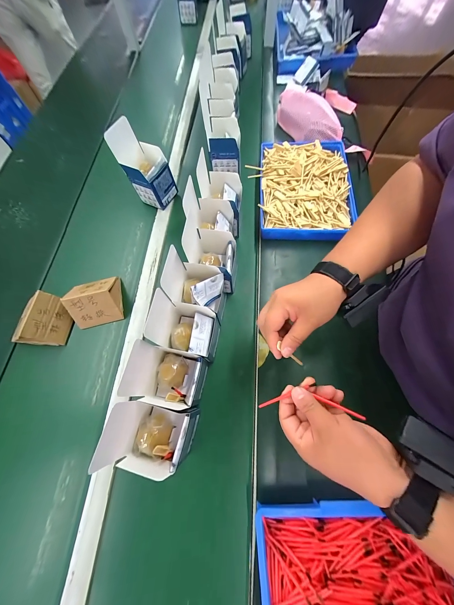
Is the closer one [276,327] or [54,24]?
[276,327]

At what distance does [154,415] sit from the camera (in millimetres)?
370

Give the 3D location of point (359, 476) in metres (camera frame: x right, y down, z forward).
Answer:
(0.136, 0.180, 0.225)

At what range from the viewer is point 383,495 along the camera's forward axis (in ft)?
0.689

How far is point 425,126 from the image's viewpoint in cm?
99.0

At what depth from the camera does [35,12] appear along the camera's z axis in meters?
1.205

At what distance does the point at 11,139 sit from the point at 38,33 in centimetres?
66.1

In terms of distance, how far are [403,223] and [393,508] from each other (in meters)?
0.320

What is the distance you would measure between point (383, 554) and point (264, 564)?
17.4cm

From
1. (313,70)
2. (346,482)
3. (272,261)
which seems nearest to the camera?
(346,482)

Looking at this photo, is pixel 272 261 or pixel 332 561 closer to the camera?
pixel 332 561

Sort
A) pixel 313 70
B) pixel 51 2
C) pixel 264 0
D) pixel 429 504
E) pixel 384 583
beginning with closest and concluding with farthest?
pixel 429 504, pixel 384 583, pixel 313 70, pixel 264 0, pixel 51 2

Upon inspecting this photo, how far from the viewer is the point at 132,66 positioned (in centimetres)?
100.1

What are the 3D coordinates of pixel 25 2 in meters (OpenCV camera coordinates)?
(-1.067, -1.593, 1.162)

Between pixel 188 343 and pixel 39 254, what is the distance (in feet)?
1.684

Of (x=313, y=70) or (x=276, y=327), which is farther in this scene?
(x=313, y=70)

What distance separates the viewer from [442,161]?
25.5 cm

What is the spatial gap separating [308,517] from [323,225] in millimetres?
562

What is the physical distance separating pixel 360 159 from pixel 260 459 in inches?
32.39

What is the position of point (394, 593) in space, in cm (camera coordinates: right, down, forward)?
(22.5, 39.2, 29.4)

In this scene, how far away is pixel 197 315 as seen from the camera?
41.3cm

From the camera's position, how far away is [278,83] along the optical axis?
2.739 ft

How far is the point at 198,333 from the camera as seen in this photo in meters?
0.405
